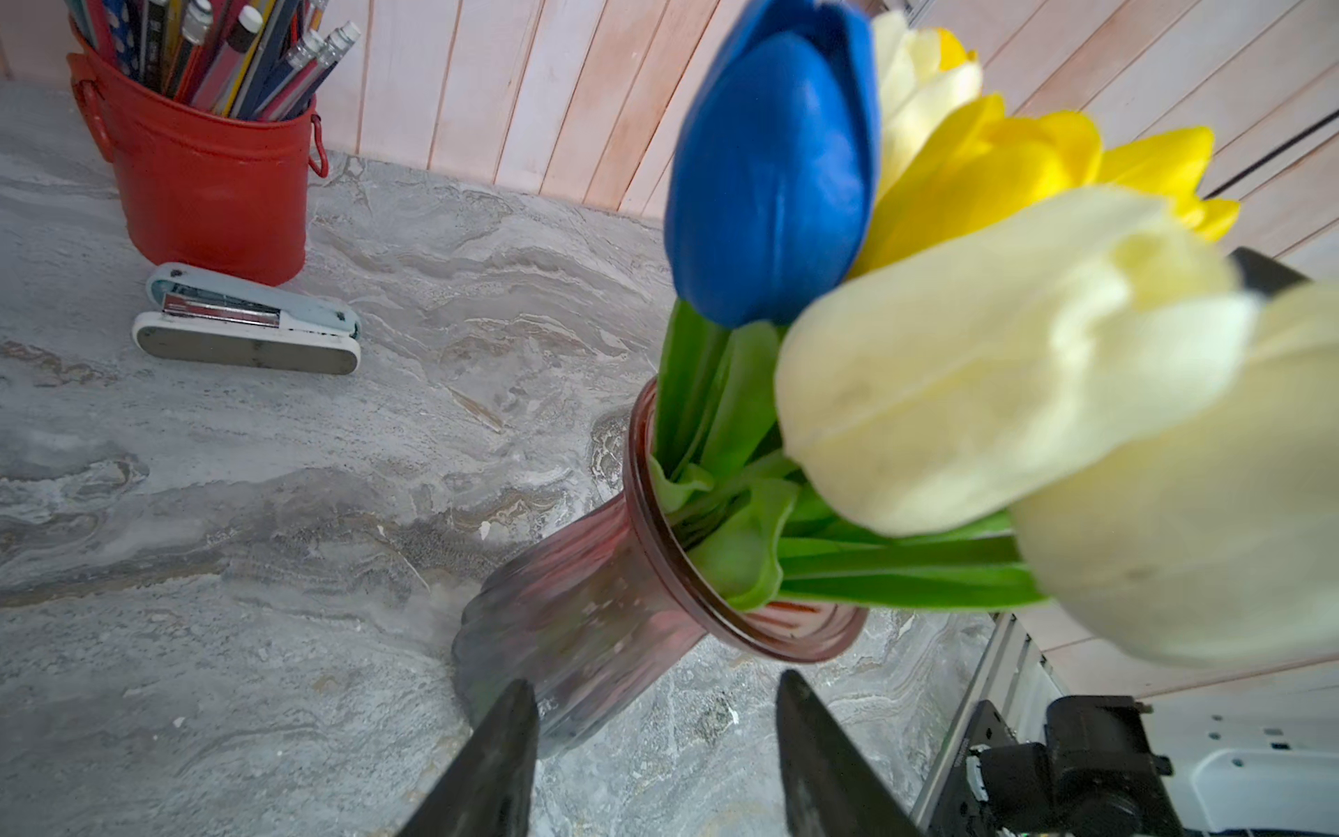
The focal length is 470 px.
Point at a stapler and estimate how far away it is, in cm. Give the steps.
Position in the image: (220, 318)
Edge pixels: (244, 365), (252, 282)
Apparent size = √((252 − 244)² + (365 − 282)²) = 83 px
Actual size ≈ 5.0 cm
Depth = focal length × actual size / apparent size = 470 × 5.0 / 83 = 28.3 cm
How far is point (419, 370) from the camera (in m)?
0.36
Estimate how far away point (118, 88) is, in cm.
22.2
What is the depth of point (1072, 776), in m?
0.37
